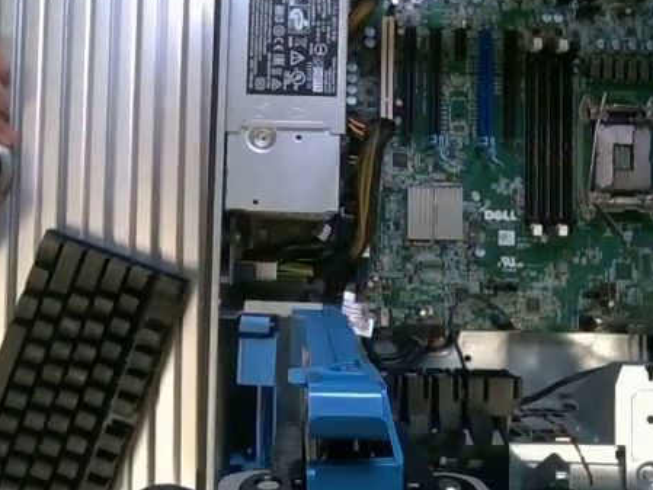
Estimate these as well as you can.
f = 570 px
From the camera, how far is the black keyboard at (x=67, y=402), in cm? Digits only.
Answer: 43.8
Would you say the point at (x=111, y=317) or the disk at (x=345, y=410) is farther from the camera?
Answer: point at (x=111, y=317)
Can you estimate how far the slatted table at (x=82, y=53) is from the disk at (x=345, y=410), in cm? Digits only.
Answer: 45.5
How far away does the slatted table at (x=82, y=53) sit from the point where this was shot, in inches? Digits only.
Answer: 18.4
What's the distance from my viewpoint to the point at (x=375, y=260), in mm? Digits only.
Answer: 466
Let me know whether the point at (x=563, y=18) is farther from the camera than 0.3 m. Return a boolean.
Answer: True
